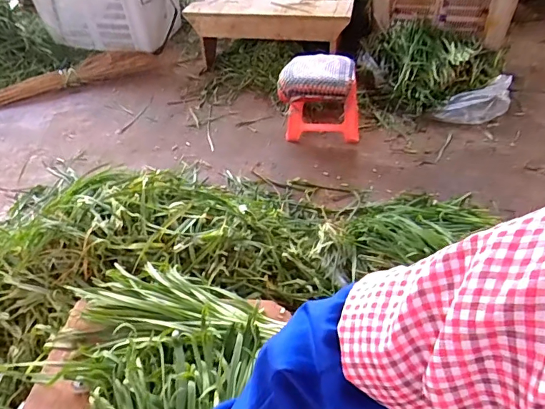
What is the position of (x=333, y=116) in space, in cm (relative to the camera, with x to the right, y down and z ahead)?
(23.8, -34.2, 171.4)

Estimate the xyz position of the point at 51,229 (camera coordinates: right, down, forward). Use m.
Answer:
(-0.480, 0.054, 0.964)

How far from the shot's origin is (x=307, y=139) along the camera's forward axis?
153.7cm

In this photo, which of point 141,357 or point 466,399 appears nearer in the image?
point 466,399

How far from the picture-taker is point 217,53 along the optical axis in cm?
207.1

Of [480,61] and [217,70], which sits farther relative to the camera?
[217,70]

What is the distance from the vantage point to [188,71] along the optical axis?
2003mm

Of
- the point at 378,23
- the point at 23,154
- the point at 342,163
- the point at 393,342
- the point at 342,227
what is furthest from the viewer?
the point at 378,23

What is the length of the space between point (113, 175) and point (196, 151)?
539mm

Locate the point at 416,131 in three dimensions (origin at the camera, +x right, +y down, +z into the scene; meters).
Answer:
(0.503, -0.255, 1.543)

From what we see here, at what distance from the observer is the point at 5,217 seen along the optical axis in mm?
1361

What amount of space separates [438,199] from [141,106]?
1239mm

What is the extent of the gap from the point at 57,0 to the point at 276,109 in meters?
1.215

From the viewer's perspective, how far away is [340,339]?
32.8 cm

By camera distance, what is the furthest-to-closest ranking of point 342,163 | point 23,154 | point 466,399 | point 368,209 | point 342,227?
point 23,154, point 342,163, point 368,209, point 342,227, point 466,399

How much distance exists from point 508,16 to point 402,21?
408 millimetres

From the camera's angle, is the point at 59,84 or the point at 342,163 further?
the point at 59,84

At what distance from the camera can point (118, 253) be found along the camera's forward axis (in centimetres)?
90.5

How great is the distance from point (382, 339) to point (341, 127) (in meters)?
1.290

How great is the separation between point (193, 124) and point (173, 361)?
4.041 feet

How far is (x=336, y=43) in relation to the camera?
72.67 inches

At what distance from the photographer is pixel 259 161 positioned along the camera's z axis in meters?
1.476

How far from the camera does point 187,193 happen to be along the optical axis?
101.5 cm
